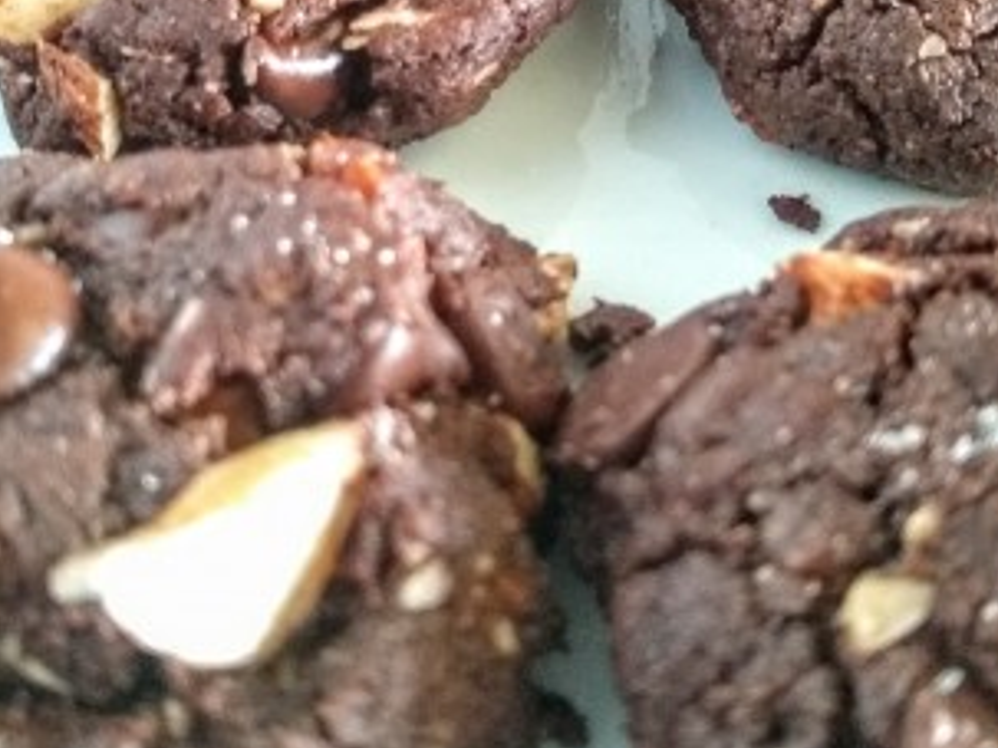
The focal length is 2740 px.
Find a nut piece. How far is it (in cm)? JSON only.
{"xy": [232, 551], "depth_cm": 15.3}
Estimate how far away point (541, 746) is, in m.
0.168
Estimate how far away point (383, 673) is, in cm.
15.6
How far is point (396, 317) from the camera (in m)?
0.162
